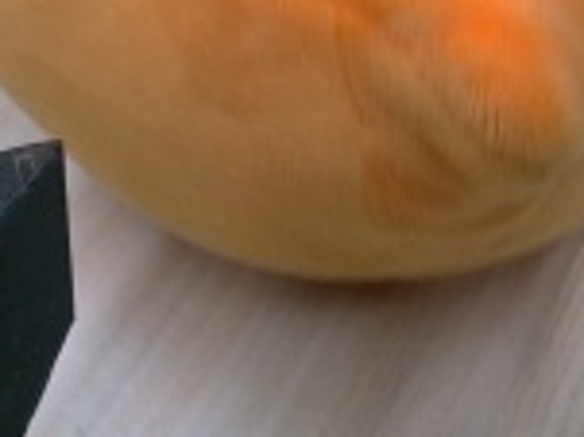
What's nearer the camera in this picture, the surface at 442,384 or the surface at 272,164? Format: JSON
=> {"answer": "surface at 272,164"}
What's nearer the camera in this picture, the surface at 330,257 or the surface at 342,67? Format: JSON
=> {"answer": "surface at 342,67"}
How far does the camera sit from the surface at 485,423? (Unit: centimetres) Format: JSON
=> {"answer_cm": 15}
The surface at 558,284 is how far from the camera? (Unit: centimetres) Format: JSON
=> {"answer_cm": 16}
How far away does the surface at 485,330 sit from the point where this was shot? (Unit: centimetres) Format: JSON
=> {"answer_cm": 16}
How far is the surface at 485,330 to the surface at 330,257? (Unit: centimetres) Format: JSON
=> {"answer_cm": 4}
